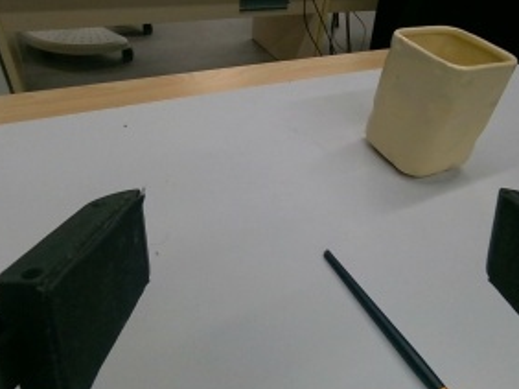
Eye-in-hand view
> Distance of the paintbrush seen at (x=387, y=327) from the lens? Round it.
24 cm
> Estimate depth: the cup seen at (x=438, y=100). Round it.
31 cm
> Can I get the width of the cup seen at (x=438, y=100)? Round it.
10 cm
